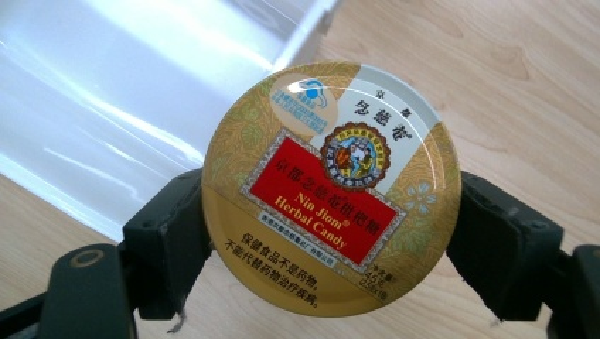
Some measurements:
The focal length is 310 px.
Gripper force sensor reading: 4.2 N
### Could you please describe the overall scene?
A round gold tin with a red and white label is positioned between the black fingers of a gripper. Beneath it is a light wood-grain surface, and a glossy white or translucent tray-like object occupies the upper left.

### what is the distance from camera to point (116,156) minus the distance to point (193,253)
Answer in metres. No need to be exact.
0.16

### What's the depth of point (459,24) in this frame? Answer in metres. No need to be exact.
0.25

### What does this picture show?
The picture shows a gold candy tin between two black gripper fingers, above a wood-grain surface with a pale, glossy tray-like object nearby.

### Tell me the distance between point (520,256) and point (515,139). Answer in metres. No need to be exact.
0.24

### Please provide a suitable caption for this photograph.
A round tin of Nin Jiom Herbal Candy is positioned between two black gripper fingers.

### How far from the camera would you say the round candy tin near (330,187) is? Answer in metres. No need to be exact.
0.08

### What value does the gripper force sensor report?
4.2 N

